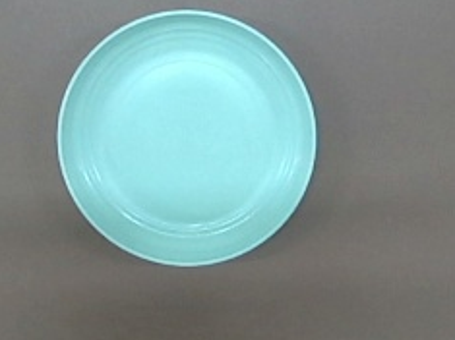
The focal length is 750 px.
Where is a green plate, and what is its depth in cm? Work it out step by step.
Location: (184, 138)
Edge pixels: (57, 138), (316, 138)
Size in pixels = 316 - 57 = 259 px
True size ≈ 19.8 cm
Depth = focal length * true size / size in pixels = 750 * 19.8 / 259 = 57.3 cm
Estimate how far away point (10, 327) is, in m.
0.618
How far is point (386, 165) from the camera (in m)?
0.603
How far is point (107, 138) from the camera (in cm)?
58.8
